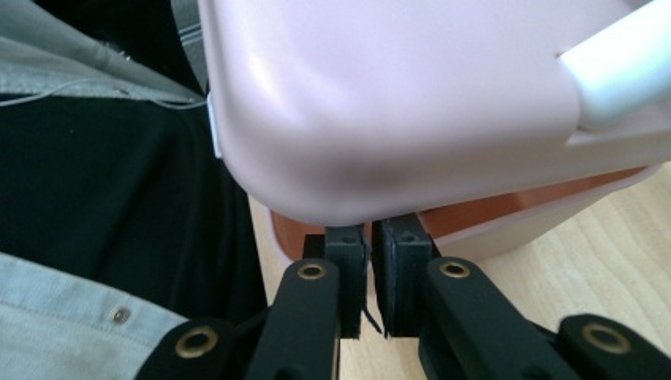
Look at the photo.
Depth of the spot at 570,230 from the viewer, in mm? It's about 234 mm away.
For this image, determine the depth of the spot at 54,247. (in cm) About 20.3 cm.
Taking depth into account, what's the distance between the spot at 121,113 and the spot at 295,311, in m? My estimate is 0.293 m.
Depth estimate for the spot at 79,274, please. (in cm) Roughly 20.6 cm from the viewpoint.
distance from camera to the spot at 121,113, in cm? Its depth is about 28.2 cm.
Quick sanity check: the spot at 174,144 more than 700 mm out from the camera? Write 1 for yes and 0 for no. 0
